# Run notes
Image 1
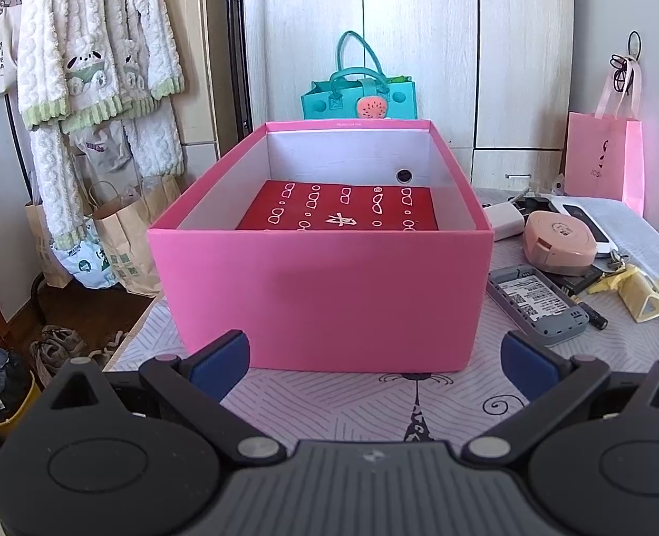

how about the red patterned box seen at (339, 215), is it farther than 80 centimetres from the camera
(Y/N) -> N
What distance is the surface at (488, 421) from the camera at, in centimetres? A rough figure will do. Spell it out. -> Twenty-two centimetres
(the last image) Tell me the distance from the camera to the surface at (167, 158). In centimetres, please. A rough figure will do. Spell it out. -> One hundred twenty-nine centimetres
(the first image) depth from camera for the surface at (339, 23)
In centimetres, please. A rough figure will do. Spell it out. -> One hundred one centimetres
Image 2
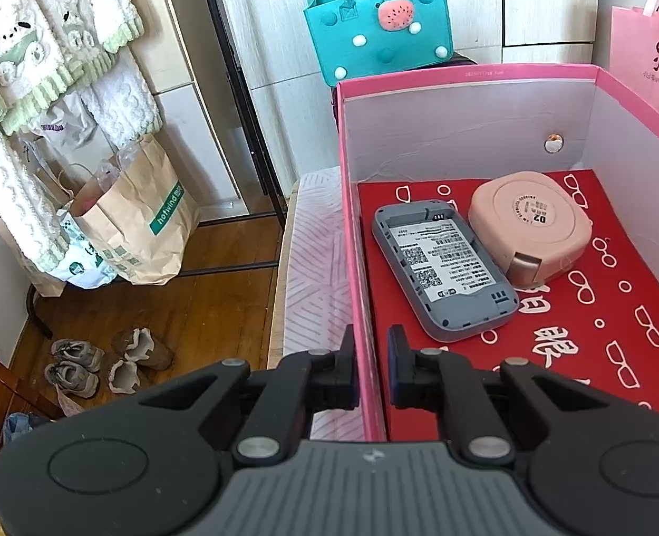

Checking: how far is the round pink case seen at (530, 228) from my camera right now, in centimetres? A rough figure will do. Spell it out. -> Twenty-two centimetres
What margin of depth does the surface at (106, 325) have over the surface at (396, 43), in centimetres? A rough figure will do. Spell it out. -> Forty-nine centimetres
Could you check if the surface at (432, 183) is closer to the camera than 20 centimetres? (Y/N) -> N
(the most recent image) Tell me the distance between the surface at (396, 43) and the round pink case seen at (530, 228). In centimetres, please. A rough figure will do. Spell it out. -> Sixty-nine centimetres
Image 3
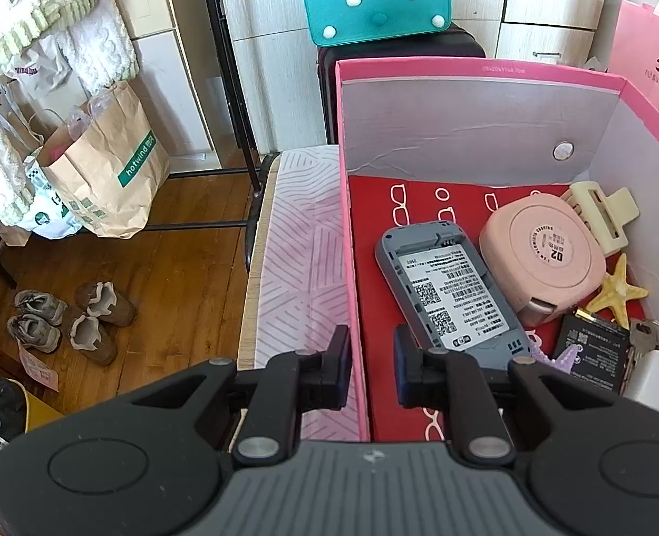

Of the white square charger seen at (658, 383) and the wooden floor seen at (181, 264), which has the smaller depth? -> The white square charger
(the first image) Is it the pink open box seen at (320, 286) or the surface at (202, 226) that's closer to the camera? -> The pink open box seen at (320, 286)
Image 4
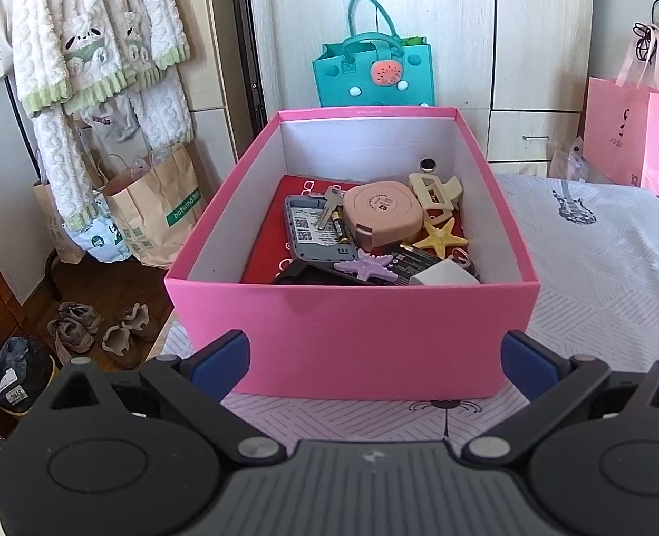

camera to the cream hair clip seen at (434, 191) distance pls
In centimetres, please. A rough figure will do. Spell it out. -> Forty-one centimetres
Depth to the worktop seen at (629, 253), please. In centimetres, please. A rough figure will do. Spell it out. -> Thirty-five centimetres
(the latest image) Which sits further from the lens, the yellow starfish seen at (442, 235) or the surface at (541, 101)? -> The surface at (541, 101)
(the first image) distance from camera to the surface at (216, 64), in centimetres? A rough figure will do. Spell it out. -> One hundred twenty-three centimetres
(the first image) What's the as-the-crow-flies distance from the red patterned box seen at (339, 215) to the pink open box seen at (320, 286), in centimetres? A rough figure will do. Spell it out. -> Twenty-one centimetres
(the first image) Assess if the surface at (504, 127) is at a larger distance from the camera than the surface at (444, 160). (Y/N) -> Y
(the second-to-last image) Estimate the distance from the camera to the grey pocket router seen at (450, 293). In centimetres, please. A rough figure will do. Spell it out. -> Twenty centimetres
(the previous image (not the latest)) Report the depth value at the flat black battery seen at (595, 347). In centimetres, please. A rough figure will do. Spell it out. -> Nineteen centimetres
